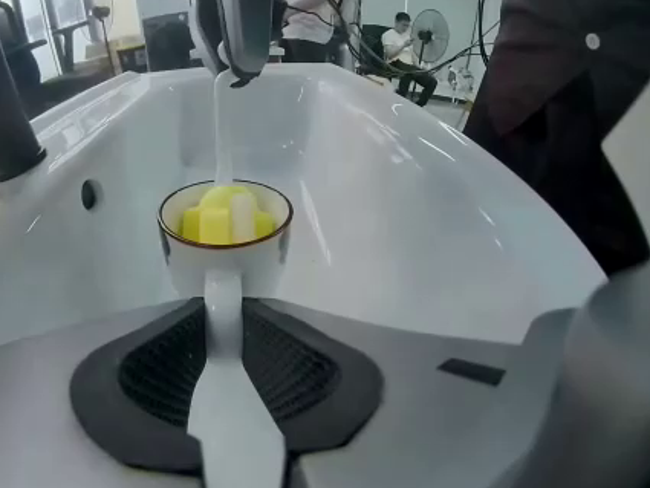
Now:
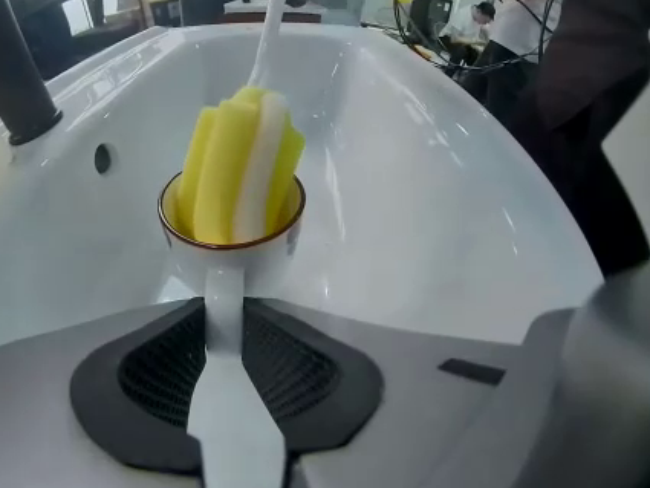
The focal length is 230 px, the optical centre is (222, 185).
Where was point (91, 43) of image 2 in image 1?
[60, 89]
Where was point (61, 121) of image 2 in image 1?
[46, 159]
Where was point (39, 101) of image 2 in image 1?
[24, 138]
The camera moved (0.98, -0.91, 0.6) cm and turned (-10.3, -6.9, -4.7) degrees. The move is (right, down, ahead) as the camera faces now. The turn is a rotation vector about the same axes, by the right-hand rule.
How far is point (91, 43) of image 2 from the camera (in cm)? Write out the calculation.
Same point in image 1: (60, 89)
Lens distortion: too large to triangulate
Depth by eye ≈ 96.1 cm
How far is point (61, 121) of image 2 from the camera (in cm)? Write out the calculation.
Same point in image 1: (46, 159)
Lens distortion: too large to triangulate
Depth by eye ≈ 14.8 cm
